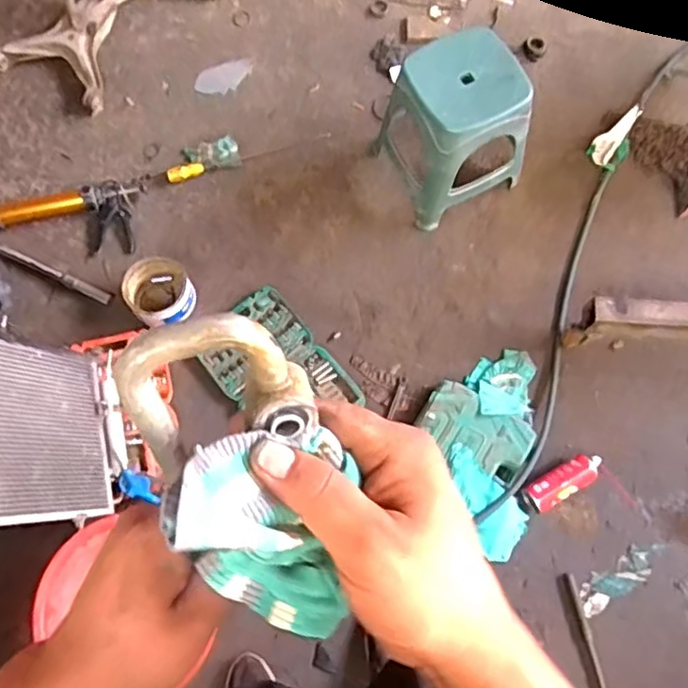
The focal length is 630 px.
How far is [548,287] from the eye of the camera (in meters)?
1.579

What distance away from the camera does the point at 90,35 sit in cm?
178.3

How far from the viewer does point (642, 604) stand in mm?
1365

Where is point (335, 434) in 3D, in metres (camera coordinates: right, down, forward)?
(-0.004, 0.042, 0.296)

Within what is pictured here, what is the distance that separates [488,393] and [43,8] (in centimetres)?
175.3

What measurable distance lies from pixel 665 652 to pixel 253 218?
1.395 meters

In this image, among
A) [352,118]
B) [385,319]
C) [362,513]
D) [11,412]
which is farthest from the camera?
[352,118]

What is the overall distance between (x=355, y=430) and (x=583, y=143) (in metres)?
1.612

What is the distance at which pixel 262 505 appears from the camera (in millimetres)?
274

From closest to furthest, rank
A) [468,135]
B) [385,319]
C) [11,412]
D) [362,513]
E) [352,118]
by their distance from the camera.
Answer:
1. [362,513]
2. [11,412]
3. [468,135]
4. [385,319]
5. [352,118]

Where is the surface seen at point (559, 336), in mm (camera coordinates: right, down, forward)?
(524, -17, 1532)

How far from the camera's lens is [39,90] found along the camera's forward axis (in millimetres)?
1775

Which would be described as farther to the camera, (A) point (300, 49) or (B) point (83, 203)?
(A) point (300, 49)

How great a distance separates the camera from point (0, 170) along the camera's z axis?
1.708m

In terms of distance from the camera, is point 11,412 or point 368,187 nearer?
point 11,412

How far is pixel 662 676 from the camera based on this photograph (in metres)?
1.331

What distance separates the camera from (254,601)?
0.288 metres

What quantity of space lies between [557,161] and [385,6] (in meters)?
0.694

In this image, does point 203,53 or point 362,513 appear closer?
point 362,513

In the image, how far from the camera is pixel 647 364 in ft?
4.910

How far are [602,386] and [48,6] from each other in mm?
1934

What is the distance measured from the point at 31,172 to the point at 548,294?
1407mm

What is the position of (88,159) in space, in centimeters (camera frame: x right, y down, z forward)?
(-69.8, -50.3, 171.7)
